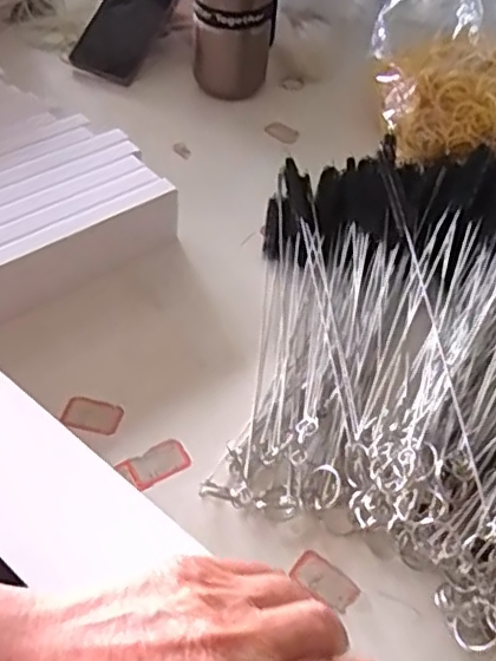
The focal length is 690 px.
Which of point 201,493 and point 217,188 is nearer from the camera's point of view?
point 201,493

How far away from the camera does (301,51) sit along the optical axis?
0.720m

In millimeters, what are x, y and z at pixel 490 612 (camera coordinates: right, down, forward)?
(120, 139, 341)

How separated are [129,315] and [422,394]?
0.750ft

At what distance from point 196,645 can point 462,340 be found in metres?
0.262

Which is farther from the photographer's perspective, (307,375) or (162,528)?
(307,375)

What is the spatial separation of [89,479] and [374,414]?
174 mm

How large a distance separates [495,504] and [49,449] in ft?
0.787

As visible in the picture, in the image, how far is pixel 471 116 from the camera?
593 millimetres

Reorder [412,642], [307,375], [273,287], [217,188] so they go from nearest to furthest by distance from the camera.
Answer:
[412,642] < [307,375] < [273,287] < [217,188]

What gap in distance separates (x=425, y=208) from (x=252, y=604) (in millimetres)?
348

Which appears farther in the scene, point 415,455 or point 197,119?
point 197,119

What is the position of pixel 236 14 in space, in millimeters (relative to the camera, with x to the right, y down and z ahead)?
(-10, -287, 622)

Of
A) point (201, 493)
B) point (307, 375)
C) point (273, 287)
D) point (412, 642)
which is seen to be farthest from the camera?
point (273, 287)

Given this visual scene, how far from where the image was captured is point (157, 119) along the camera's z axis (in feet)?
2.179

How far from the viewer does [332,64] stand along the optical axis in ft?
2.416

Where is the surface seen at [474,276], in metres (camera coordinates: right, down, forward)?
(0.152, -0.036, 0.464)

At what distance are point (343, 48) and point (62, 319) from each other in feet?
1.439

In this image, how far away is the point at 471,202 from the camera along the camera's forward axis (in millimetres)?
509

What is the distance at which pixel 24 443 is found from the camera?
37.3cm

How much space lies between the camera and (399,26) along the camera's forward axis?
2.121ft

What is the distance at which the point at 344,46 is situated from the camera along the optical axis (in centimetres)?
74.0

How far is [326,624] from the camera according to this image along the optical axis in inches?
10.92
